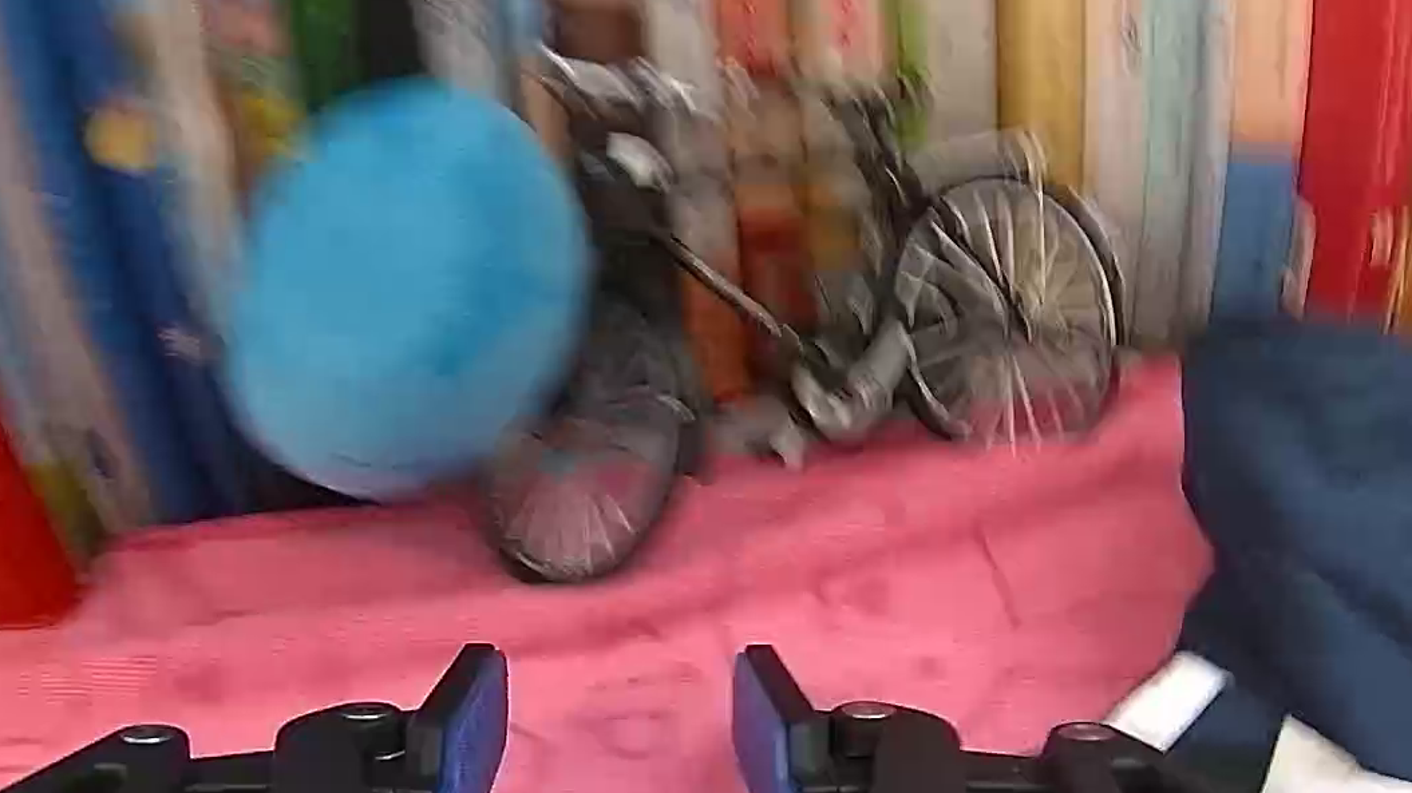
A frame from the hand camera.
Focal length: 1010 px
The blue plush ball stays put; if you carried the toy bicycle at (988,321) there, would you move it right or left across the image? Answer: Left.
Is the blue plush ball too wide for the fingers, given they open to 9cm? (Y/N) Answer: N.
